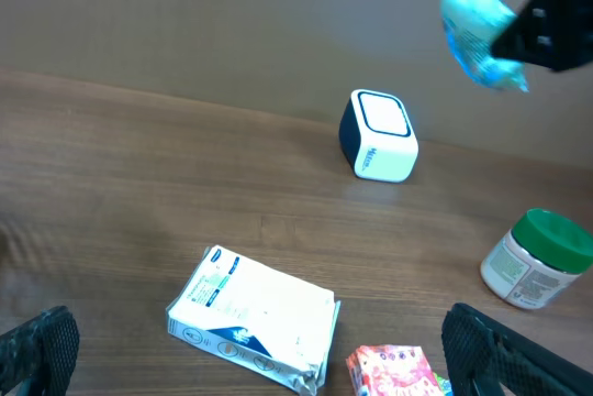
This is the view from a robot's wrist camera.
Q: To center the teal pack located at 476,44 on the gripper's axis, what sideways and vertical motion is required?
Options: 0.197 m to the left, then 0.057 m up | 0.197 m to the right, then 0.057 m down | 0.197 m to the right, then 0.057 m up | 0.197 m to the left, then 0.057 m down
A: 0.197 m to the right, then 0.057 m up
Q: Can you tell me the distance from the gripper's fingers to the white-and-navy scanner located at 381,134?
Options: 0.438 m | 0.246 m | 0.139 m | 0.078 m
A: 0.438 m
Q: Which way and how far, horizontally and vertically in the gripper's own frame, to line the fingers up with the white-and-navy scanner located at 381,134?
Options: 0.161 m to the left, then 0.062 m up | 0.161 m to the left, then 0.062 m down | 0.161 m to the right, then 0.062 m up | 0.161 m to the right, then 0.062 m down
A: 0.161 m to the right, then 0.062 m down
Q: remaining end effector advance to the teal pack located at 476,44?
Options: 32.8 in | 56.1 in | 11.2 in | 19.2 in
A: 11.2 in
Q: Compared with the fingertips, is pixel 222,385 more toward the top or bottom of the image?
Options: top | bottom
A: bottom
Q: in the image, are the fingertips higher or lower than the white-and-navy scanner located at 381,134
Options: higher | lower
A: lower
